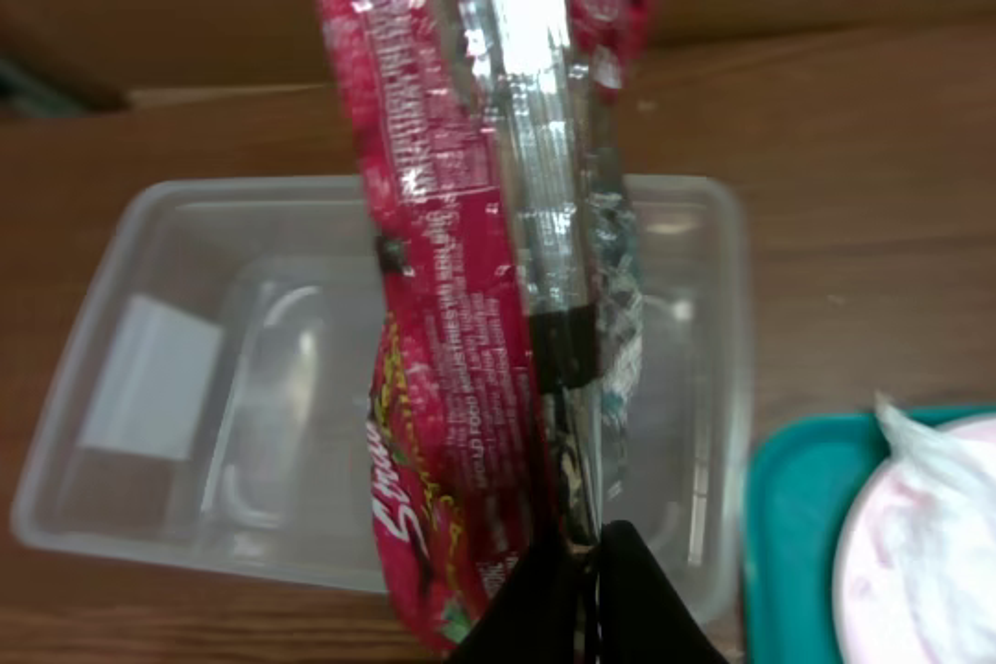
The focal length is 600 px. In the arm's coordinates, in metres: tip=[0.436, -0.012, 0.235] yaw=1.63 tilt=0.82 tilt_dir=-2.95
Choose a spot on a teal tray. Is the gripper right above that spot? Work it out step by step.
Teal tray: pixel (816, 462)
Going straight down, the gripper lands at: (650, 555)
Offset right in the image ≈ 0.089 m
Offset up in the image ≈ 0.048 m
Image right, in the arm's axes = (cos(yaw), sin(yaw)) = (cos(1.63), sin(1.63)) = (-0.059, 0.998)
Image up, in the arm's axes = (-sin(yaw), cos(yaw)) = (-0.998, -0.059)
Move = offset right × image right + offset up × image up = 0.089 × (-0.059, 0.998) + 0.048 × (-0.998, -0.059) = (-0.053, 0.086) m
New position = tip + move = (0.436, -0.012) + (-0.053, 0.086) = (0.383, 0.074) m
Length of the move = √((-0.053)² + 0.086²) = 0.101 m
Lined up (within 0.02 m)? 0.101 ≥ 0.02, so no
